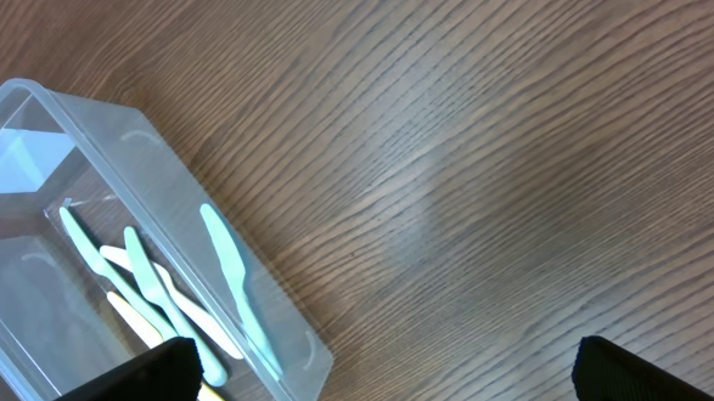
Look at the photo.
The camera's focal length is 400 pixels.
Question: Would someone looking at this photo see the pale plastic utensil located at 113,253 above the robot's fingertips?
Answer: Yes.

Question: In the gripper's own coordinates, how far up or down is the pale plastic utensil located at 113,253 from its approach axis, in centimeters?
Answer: 12.5 cm down.

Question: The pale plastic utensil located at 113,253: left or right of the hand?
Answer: Left.

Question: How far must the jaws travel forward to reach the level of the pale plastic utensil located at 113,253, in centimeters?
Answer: Approximately 25.3 cm.

